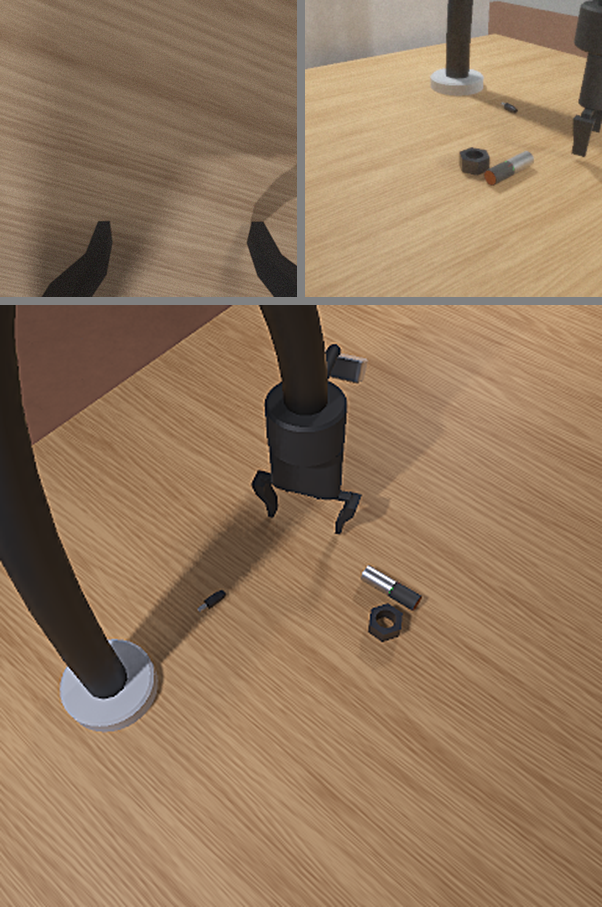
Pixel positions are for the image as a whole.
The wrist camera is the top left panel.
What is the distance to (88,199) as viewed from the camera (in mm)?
146

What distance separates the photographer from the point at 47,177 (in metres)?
0.14

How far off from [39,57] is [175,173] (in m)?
0.08

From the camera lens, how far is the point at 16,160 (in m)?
0.13

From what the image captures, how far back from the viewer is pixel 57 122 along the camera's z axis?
0.12 m

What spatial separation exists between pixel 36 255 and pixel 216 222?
0.367 ft

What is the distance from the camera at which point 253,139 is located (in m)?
0.12

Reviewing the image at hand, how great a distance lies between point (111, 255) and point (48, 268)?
4.5 centimetres

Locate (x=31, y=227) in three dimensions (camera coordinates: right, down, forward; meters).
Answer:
(-0.066, 0.045, 0.159)

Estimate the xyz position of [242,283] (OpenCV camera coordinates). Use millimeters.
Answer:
(63, 90, 185)

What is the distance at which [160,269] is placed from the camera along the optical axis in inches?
7.05

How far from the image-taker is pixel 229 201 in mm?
143

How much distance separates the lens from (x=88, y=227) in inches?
6.22

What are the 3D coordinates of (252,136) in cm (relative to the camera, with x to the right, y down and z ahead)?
(4.6, -0.5, 12.1)

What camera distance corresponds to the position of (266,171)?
132 millimetres

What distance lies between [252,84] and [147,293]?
0.16 metres
